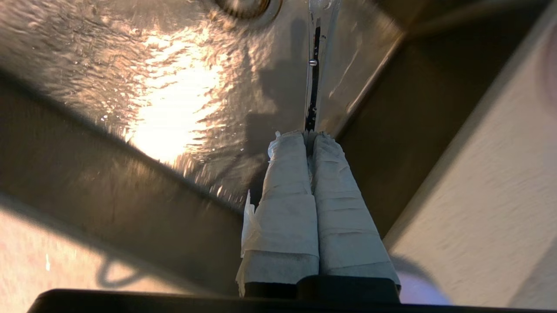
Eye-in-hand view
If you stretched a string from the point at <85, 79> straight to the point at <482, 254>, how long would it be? Measured in 3D, the distance from the point at <85, 79> to the point at <482, 254> is 50.9 centimeters.
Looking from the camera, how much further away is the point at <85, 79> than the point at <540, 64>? The distance from the camera to the point at <85, 79> exceeds that to the point at <540, 64> by 12.1 centimeters.
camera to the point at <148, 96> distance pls In camera coordinates, the point at <148, 96> has a depth of 39.3 centimeters.
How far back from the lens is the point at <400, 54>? The point at <400, 54> sits 42.7 centimeters from the camera.
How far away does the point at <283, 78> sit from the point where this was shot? Measured from the camera, the point at <283, 78> is 43.6 centimeters away.
